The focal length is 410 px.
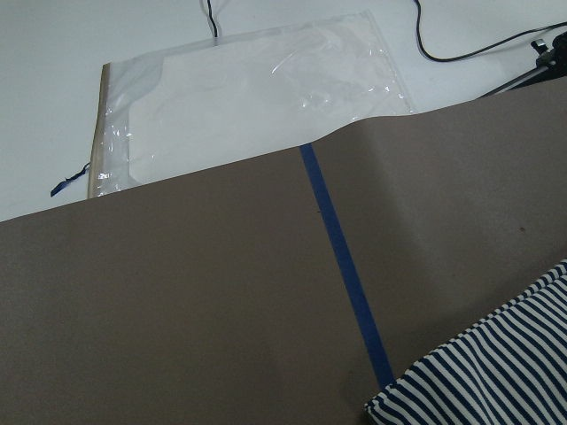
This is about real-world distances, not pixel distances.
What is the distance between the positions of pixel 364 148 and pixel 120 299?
0.209m

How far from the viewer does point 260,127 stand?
47.7cm

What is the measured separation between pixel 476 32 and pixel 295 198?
0.386m

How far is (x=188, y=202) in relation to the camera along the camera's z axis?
12.43 inches

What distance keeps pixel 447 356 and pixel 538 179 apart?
0.156 meters

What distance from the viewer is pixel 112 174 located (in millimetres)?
462

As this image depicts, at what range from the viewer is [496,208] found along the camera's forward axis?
11.27 inches

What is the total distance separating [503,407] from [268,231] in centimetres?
17.4

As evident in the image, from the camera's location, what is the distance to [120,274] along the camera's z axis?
0.293 meters

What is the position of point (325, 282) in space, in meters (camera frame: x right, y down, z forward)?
(0.028, 0.045, 0.274)

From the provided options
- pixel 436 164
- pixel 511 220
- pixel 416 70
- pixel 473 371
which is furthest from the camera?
pixel 416 70

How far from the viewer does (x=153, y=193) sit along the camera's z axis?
32.3 cm

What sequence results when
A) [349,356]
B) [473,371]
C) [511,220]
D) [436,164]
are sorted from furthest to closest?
[436,164], [511,220], [349,356], [473,371]

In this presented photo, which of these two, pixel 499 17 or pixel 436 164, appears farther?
pixel 499 17

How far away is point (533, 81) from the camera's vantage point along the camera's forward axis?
44.3 cm

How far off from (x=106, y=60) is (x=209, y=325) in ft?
1.492

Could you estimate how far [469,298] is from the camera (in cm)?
25.9

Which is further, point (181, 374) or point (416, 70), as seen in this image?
point (416, 70)

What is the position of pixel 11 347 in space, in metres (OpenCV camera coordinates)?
(-0.183, 0.089, 0.276)

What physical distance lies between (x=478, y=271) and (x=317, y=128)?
0.843 ft

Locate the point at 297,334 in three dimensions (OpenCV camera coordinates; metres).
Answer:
(0.008, 0.075, 0.259)

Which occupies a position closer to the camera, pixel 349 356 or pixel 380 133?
pixel 349 356

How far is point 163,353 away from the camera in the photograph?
263 mm
